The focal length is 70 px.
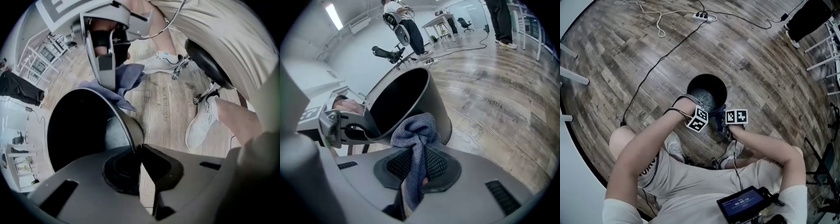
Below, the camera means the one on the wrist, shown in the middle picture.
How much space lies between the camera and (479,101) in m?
0.25

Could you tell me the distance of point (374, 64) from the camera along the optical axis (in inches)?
89.98

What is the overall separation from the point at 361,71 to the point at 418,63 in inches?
112.92

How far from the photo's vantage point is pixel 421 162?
0.313 ft

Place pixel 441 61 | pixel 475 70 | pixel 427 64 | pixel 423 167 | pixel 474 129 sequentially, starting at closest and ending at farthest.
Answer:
pixel 423 167
pixel 474 129
pixel 475 70
pixel 441 61
pixel 427 64

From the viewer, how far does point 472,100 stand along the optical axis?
0.28 meters

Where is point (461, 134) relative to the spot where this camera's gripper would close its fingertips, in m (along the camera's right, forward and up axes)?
(0.182, 0.134, -0.040)

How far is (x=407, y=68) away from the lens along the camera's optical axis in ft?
4.43

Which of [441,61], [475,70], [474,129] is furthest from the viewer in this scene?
[441,61]

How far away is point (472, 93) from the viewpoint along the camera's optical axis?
11.77 inches

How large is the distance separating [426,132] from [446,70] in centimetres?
64.3

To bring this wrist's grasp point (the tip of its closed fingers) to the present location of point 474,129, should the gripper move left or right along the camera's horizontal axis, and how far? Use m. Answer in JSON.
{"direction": "right", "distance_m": 0.233}

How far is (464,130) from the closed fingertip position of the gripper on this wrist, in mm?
239

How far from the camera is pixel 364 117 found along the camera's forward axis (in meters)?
0.12

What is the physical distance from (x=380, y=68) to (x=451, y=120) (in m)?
3.61

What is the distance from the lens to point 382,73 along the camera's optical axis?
8.870ft

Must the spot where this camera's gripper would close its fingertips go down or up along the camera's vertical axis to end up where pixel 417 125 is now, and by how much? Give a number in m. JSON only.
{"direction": "up", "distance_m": 0.031}

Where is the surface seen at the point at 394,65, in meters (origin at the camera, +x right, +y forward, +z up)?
(-1.201, 2.758, 2.268)

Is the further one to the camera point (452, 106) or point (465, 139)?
point (452, 106)

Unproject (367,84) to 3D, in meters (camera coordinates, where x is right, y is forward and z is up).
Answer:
(-2.458, 2.564, 1.289)

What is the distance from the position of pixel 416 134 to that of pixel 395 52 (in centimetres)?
236.4

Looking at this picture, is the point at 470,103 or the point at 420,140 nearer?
the point at 420,140

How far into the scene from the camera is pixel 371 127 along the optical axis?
5.41 inches

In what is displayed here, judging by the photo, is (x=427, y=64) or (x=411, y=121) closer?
(x=411, y=121)

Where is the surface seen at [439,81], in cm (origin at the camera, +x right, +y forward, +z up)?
(16.0, 49.4, 23.8)

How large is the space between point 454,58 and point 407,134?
0.91 meters

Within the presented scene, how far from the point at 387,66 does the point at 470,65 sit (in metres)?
3.44
